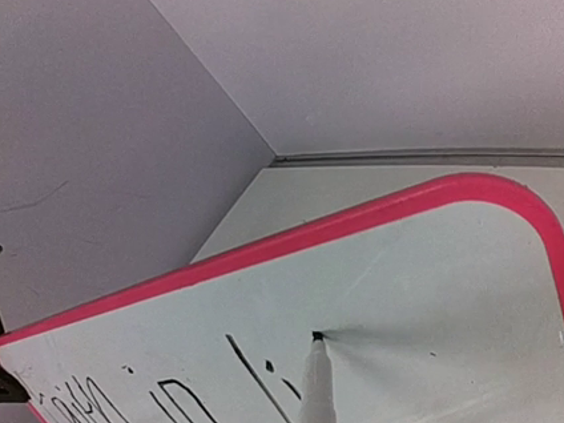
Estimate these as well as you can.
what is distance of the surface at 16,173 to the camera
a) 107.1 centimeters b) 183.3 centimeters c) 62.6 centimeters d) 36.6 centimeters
c)
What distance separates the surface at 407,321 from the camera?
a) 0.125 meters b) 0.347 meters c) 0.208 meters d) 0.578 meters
a)
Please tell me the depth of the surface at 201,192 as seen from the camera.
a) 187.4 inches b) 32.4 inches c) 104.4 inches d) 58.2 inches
b)
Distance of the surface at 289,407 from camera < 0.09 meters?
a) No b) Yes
a)
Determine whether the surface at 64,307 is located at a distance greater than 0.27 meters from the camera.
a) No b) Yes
b)
